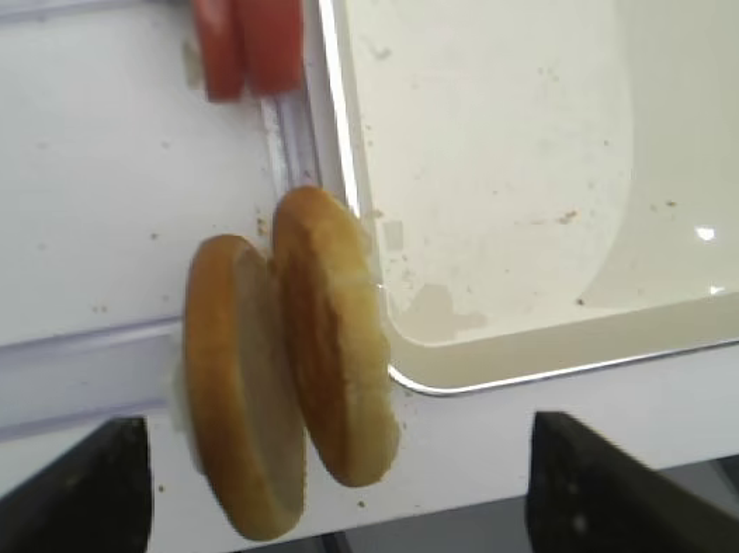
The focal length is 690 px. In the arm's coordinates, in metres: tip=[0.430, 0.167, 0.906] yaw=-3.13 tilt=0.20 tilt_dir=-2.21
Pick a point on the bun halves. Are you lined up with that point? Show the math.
Bun halves: pixel (278, 357)
Where the gripper would land: (309, 362)
Error right in the picture ≈ -0.007 m
Error up in the picture ≈ -0.004 m
Picture right, in the arm's axes = (cos(yaw), sin(yaw)) = (cos(-3.13), sin(-3.13)) = (-1.000, -0.012)
Picture up, in the arm's axes = (-sin(yaw), cos(yaw)) = (0.012, -1.000)
Move = error right · picture right + error up · picture up = -0.007 · (-1.000, -0.012) + (-0.004) · (0.012, -1.000) = (0.007, 0.004) m
Target = tip + move = (0.430, 0.167) + (0.007, 0.004) = (0.437, 0.171) m
Length of the move = √(0.007² + 0.004²) = 0.008 m
Lined up (within 0.02 m)? 0.008 < 0.02, so yes
